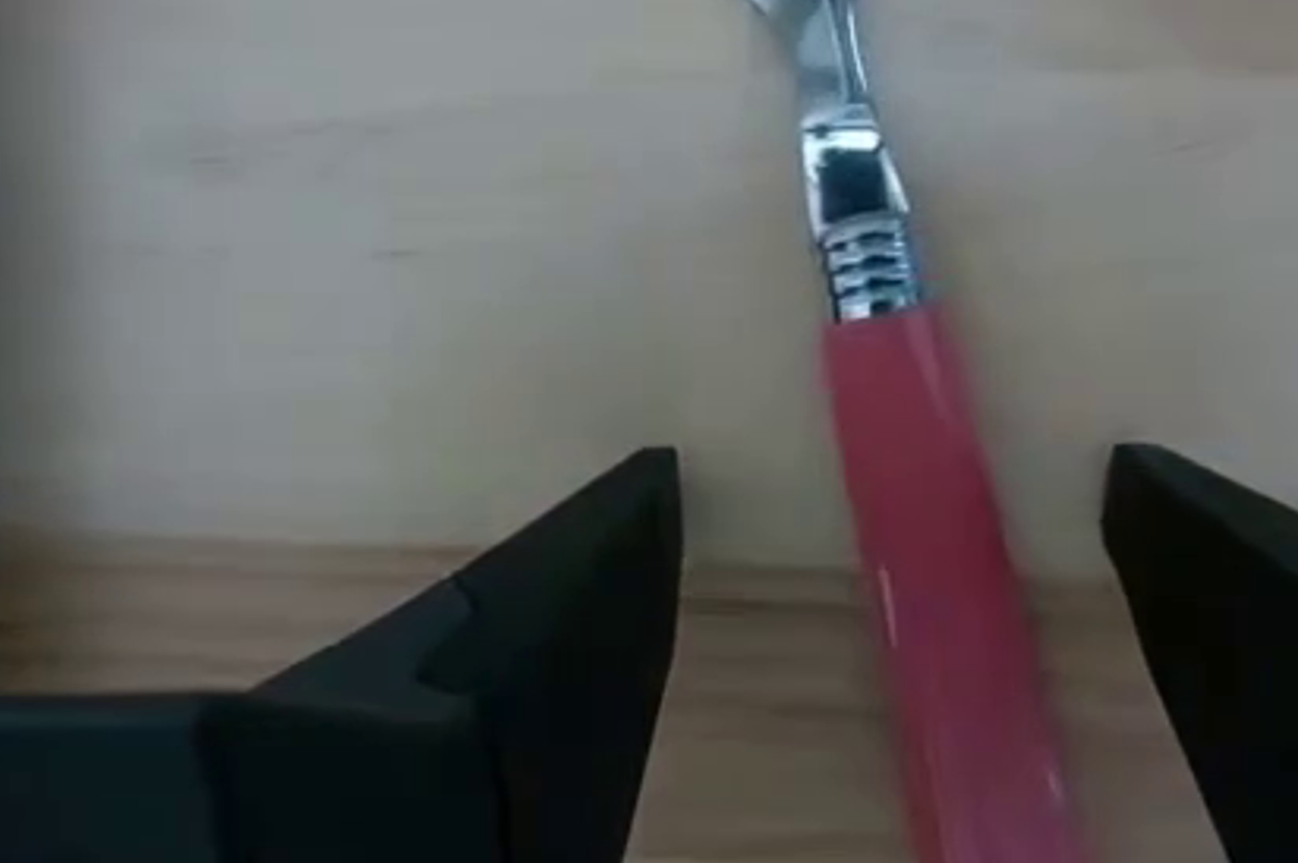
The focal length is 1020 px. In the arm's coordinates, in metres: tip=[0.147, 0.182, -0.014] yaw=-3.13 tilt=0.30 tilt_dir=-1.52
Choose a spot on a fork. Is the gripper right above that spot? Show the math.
Fork: at (874, 338)
Where the gripper would land: (898, 494)
Gap right in the picture: about -0.003 m
Gap up in the picture: about 0.017 m
Picture right, in the arm's axes = (cos(yaw), sin(yaw)) = (cos(-3.13), sin(-3.13)) = (-1.000, -0.012)
Picture up, in the arm's axes = (-sin(yaw), cos(yaw)) = (0.012, -1.000)
Move = gap right * picture right + gap up * picture up = -0.003 * (-1.000, -0.012) + 0.017 * (0.012, -1.000) = (0.003, -0.017) m
Target = tip + move = (0.147, 0.182) + (0.003, -0.017) = (0.150, 0.165) m
Length of the move = sqrt(0.003^2 + (-0.017)^2) = 0.017 m
Lined up (within 0.02 m)? 0.017 < 0.02, so yes
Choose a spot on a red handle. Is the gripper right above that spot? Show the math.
Red handle: at (927, 590)
Where the gripper would land: (898, 494)
Gap right in the picture: about 0.003 m
Gap up in the picture: about -0.009 m
Picture right, in the arm's axes = (cos(yaw), sin(yaw)) = (cos(-3.13), sin(-3.13)) = (-1.000, -0.012)
Picture up, in the arm's axes = (-sin(yaw), cos(yaw)) = (0.012, -1.000)
Move = gap right * picture right + gap up * picture up = 0.003 * (-1.000, -0.012) + (-0.009) * (0.012, -1.000) = (-0.003, 0.009) m
Target = tip + move = (0.147, 0.182) + (-0.003, 0.009) = (0.144, 0.191) m
Length of the move = sqrt((-0.003)^2 + 0.009^2) = 0.009 m
Lined up (within 0.02 m)? 0.009 < 0.02, so yes
